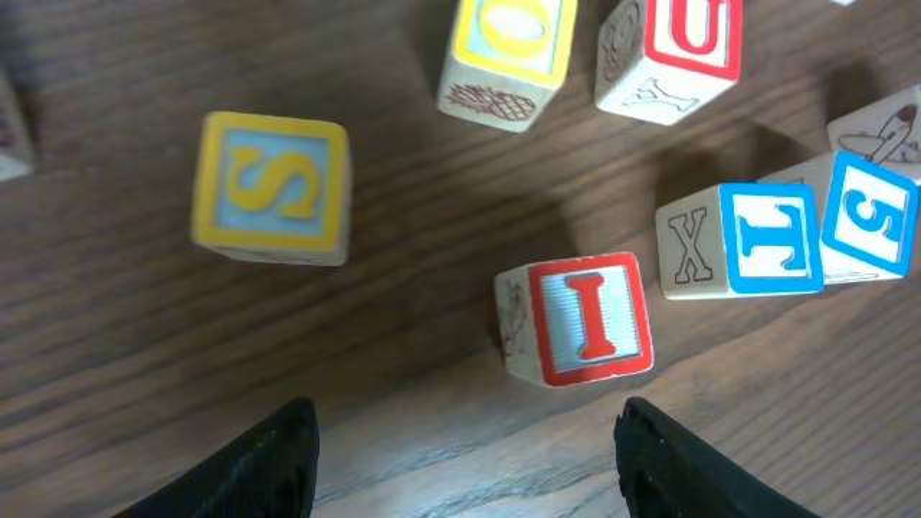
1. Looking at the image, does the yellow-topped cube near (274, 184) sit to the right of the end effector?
no
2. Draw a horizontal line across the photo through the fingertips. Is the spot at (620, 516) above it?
no
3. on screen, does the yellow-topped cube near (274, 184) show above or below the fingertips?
above
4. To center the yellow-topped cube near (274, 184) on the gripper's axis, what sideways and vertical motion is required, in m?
0.040 metres left; 0.042 metres up
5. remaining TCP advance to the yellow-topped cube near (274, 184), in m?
about 0.027 metres
